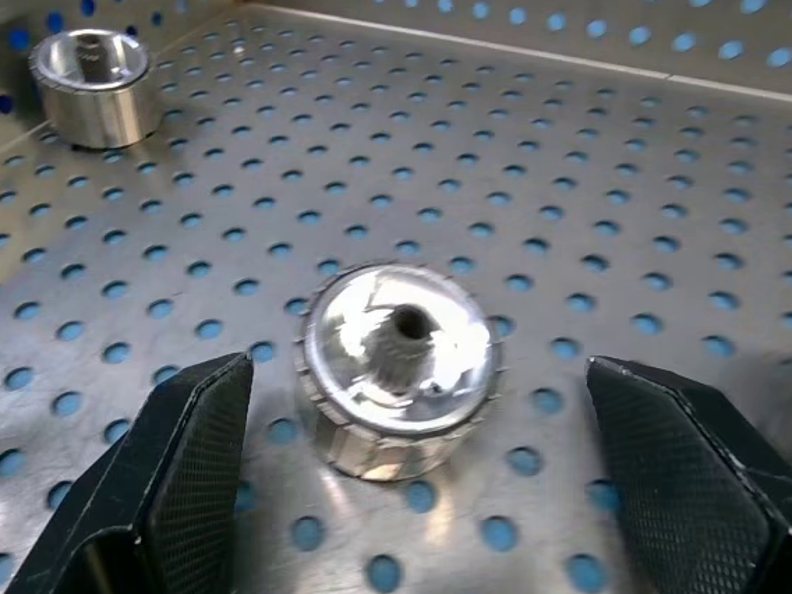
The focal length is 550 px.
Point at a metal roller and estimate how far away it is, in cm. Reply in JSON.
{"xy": [92, 74], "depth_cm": 16.9}
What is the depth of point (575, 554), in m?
0.095
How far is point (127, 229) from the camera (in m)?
0.155
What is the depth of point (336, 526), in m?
0.099
